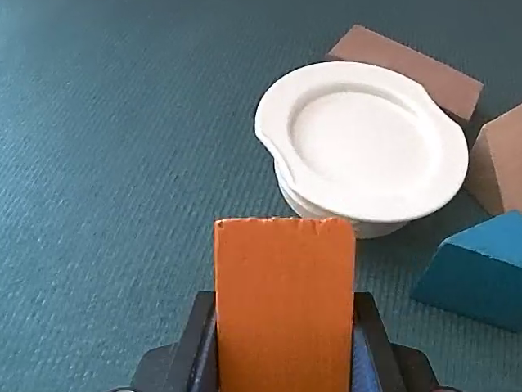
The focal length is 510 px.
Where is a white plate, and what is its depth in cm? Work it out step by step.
Position in the image: (361, 144)
Edges: (255, 125), (467, 160)
Size in the image = √((467 − 255)² + (160 − 125)²) = 215 px
True size ≈ 6.5 cm
Depth = focal length × true size / size in the image = 510 × 6.5 / 215 = 15.4 cm
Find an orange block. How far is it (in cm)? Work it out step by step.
Position in the image: (284, 277)
Edges: (217, 338), (351, 338)
Size in the image = 351 − 217 = 134 px
True size ≈ 2.9 cm
Depth = focal length × true size / size in the image = 510 × 2.9 / 134 = 11.0 cm
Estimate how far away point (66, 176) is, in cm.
15.7
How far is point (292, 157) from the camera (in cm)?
14.1
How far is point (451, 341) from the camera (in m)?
0.134
